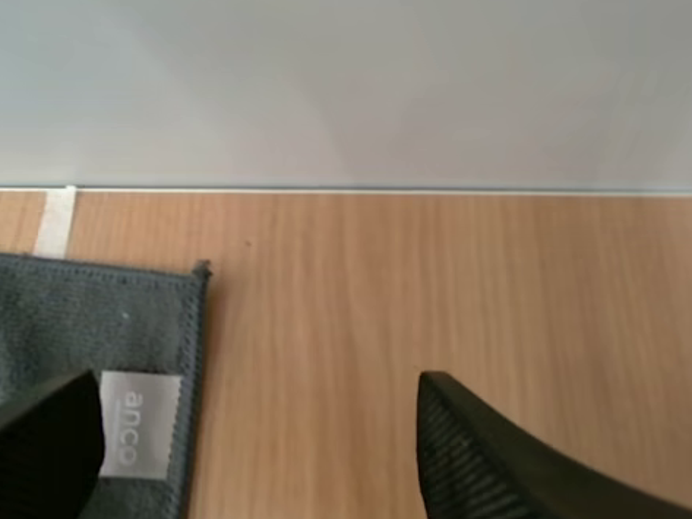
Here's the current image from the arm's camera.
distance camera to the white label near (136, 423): 7.1 in
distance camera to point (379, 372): 7.1 in
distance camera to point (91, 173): 7.7 in
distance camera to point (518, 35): 4.8 in
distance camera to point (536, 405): 6.9 in
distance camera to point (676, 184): 7.4 in
